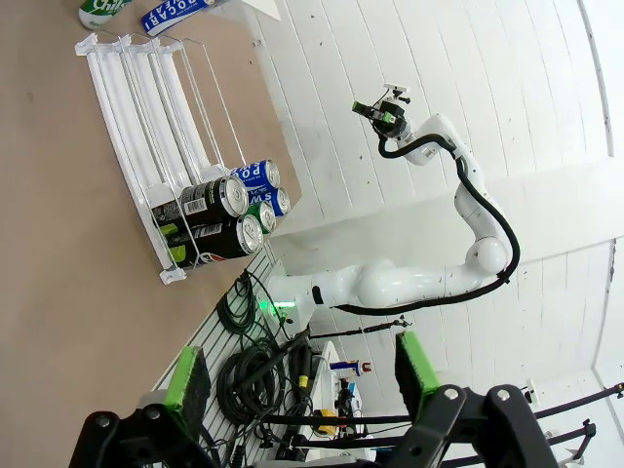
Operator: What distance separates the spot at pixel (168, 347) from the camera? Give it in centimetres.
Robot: Looks like 46.8cm.
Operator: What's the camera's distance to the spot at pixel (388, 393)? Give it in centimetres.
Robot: Its depth is about 269.8cm.
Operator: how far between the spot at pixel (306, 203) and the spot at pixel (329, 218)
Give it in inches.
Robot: Straight line: 6.6in.
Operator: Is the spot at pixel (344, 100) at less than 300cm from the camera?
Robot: yes
